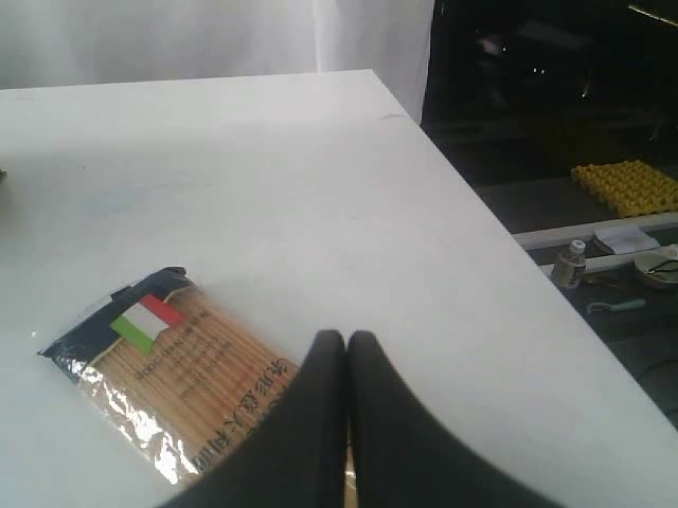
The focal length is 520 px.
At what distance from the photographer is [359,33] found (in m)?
0.798

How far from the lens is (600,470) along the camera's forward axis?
279mm

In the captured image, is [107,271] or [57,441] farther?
[107,271]

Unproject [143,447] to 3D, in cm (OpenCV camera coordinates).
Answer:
(-10.0, 11.2, 27.2)

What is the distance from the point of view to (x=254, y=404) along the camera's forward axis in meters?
0.279

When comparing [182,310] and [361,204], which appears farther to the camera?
[361,204]

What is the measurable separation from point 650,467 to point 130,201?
42.4cm

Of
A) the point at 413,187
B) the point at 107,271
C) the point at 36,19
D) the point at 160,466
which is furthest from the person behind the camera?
the point at 36,19

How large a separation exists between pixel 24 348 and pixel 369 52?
655 millimetres

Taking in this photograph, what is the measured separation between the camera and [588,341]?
1.160 feet

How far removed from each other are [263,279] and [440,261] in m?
0.139

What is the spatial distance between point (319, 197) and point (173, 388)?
9.43 inches

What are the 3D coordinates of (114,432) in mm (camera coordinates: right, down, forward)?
(-120, 108, 283)

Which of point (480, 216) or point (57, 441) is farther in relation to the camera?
point (480, 216)

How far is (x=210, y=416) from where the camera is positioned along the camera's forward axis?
0.900ft

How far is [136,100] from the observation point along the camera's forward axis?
64.1 centimetres

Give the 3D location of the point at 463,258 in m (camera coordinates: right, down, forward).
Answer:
(0.100, 0.022, 0.418)

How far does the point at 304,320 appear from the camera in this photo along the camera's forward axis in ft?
1.169

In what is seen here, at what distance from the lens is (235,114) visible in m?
0.621

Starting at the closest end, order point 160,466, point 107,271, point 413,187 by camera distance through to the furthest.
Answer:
point 160,466 → point 107,271 → point 413,187

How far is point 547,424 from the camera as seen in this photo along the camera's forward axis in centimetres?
30.0

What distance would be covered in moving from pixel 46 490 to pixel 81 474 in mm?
16

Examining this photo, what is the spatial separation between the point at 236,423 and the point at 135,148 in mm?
363
